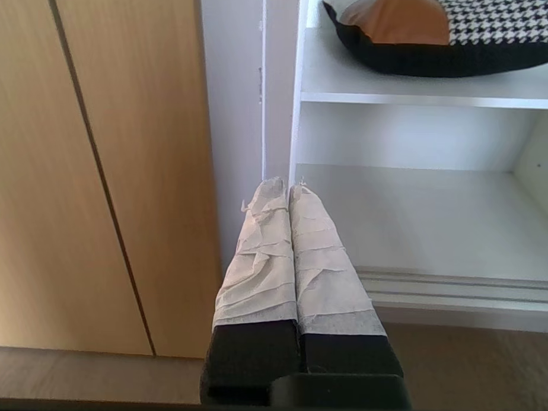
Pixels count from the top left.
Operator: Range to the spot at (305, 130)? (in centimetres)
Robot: 130.3cm from the camera.
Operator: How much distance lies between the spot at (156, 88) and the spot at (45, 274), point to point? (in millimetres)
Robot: Approximately 440mm.
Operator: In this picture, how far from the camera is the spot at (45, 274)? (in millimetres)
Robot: I'd say 687mm.
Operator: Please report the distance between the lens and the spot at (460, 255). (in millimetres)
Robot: The camera is 1076mm from the spot at (460, 255).
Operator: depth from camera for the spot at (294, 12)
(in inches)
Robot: The spot at (294, 12) sits about 21.9in away.
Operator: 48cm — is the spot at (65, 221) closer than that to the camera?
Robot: No.
